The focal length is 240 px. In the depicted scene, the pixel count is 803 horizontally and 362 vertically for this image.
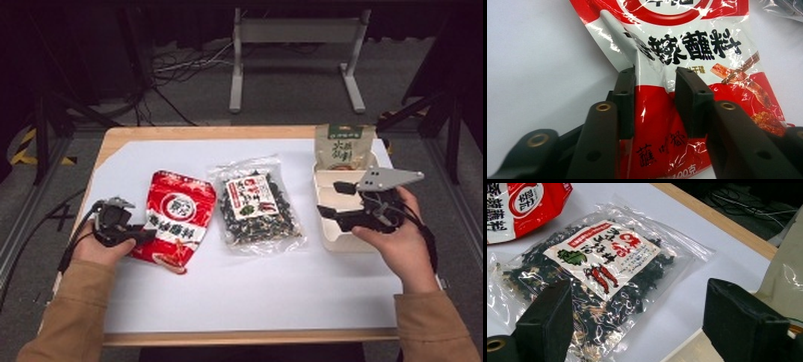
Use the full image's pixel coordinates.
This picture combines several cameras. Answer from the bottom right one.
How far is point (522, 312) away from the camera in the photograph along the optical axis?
0.237 metres

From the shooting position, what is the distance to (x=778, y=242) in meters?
1.597

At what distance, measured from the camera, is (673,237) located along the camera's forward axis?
0.362 m

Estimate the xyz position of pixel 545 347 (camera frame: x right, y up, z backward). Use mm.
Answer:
(-29, -21, -64)

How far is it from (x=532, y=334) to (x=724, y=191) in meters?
2.168

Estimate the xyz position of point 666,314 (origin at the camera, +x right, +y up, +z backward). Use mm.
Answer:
(24, -49, -281)

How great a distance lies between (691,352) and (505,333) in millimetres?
190

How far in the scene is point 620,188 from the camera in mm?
457

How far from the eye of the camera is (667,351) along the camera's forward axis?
0.249 metres

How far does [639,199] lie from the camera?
0.440 metres

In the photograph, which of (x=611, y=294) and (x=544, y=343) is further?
(x=611, y=294)

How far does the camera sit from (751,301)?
3.25 inches

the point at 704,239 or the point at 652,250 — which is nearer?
the point at 652,250

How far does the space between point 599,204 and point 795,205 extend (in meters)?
1.989

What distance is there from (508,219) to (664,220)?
0.247 m

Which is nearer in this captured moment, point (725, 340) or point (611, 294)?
point (725, 340)

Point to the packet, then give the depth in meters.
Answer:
(497, 202), 0.354 meters

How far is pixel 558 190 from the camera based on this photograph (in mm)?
333
